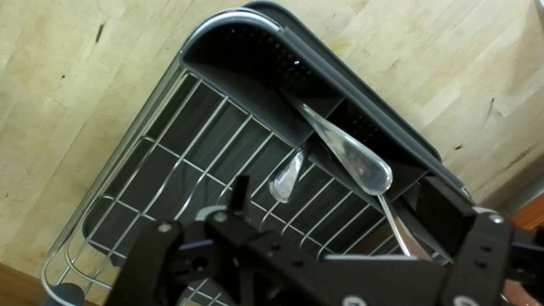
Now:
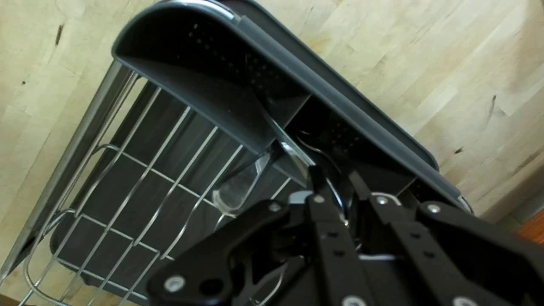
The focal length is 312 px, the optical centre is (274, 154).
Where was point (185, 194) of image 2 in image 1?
[210, 182]
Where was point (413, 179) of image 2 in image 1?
[425, 171]
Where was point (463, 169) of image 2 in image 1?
[462, 164]
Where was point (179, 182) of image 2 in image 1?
[208, 172]
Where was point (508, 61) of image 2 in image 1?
[506, 68]
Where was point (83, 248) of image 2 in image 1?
[114, 231]
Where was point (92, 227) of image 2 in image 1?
[123, 212]
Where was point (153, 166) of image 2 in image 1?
[185, 157]
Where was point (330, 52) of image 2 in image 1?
[348, 56]
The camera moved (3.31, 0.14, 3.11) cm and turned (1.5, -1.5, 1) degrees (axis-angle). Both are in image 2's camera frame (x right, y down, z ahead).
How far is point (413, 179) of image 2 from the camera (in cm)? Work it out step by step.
Match in image 1: (425, 171)
Lens distortion: small
Without the rotation = (425, 171) rotated by (-1.5, 1.5, -1) degrees = (436, 177)
Disparity in x = 436 - 413 = 23 px
Pixels from centre = 436 - 274 = 162 px
Depth = (focal length * move right - pixels from centre * move ahead) / disparity = (312 * 3.31 - 162 * 3.11) / 23 = (1032.72 - 503.82) / 23 = 528.9 / 23 = 23.0 cm
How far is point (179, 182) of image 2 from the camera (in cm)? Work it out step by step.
Match in image 1: (208, 172)
Lens distortion: small
Without the rotation = (208, 172) rotated by (-1.5, 1.5, -1) degrees = (217, 181)
Disparity in x = 217 - 179 = 38 px
Pixels from centre = 217 - 274 = -57 px
Depth = (focal length * move right - pixels from centre * move ahead) / disparity = (312 * 3.31 - (-57) * 3.11) / 38 = (1032.72 - (-177.27)) / 38 = 1209.99 / 38 = 31.8 cm
